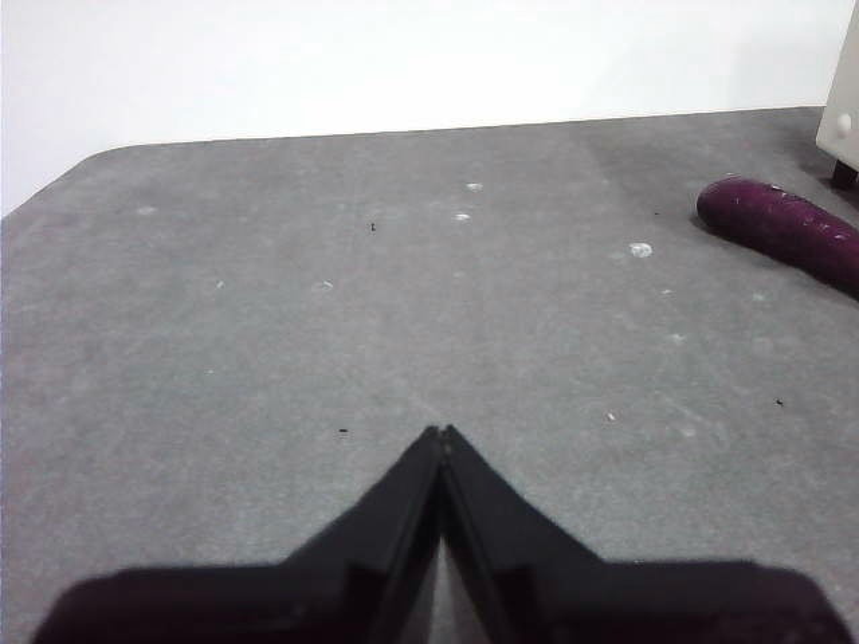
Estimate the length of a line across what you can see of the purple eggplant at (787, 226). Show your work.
Actual size: about 4.1 cm
Edges: (774, 256), (801, 198)
Size in the image = sqrt((801 - 774)^2 + (256 - 198)^2) = 64 px
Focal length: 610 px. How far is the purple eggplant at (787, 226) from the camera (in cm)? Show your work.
Depth = focal length * actual size / size in the image = 610 * 4.1 / 64 = 39.1 cm
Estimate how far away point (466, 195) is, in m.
0.549
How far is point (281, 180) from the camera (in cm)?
60.3
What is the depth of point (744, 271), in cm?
41.2
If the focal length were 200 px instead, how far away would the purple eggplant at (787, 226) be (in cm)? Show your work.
Depth = focal length * actual size / size in the image = 200 * 4.1 / 64 = 12.8 cm
